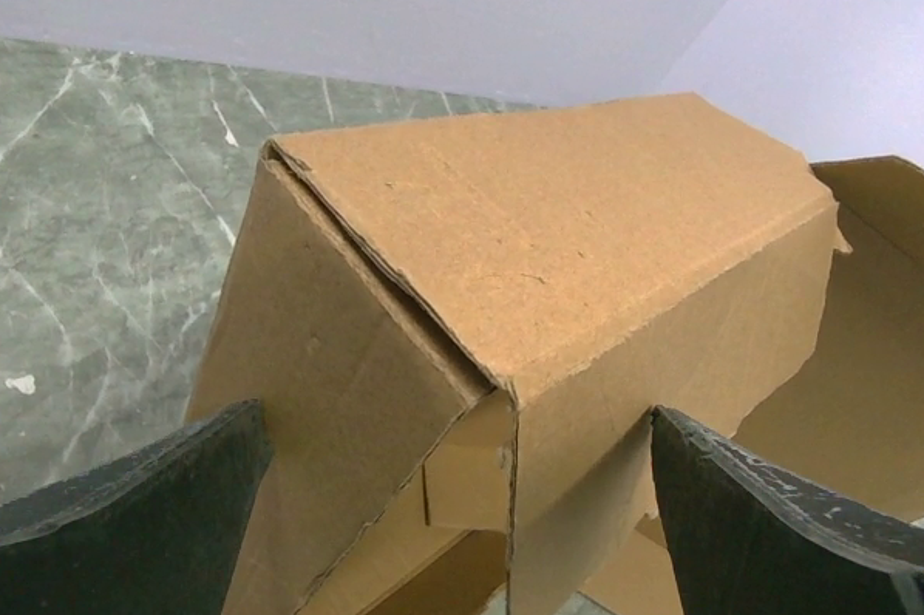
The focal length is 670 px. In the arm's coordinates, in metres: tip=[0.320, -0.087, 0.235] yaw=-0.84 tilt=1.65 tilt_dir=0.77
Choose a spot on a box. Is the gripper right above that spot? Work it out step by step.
Box: pixel (518, 274)
Where the gripper would land: (454, 417)
Gap right in the picture ≈ -0.007 m, ignoring height (the point only appears right of the landing spot because of the viewpoint)
Gap up in the picture ≈ 0.005 m
Picture right, in the arm's axes = (cos(yaw), sin(yaw)) = (cos(-0.84), sin(-0.84)) = (0.667, -0.745)
Picture up, in the arm's axes = (-sin(yaw), cos(yaw)) = (0.745, 0.667)
Move = gap right × picture right + gap up × picture up = -0.007 × (0.667, -0.745) + 0.005 × (0.745, 0.667) = (-0.001, 0.009) m
Target = tip + move = (0.320, -0.087) + (-0.001, 0.009) = (0.319, -0.078) m
Length of the move = √((-0.001)² + 0.009²) = 0.009 m
Lined up (within 0.02 m)? 0.009 < 0.02, so yes
